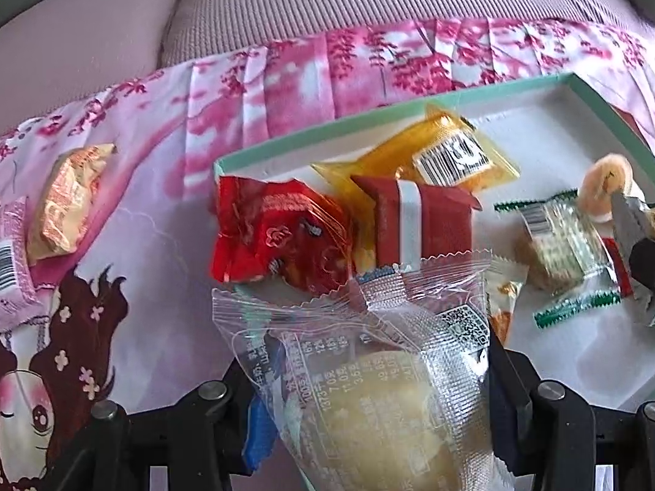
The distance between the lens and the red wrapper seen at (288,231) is 17 centimeters.
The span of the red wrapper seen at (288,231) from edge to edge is 6 centimeters.
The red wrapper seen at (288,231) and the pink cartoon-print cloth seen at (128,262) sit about 13 centimeters from each other.
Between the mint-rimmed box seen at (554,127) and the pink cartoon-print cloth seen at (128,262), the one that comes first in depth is the pink cartoon-print cloth.
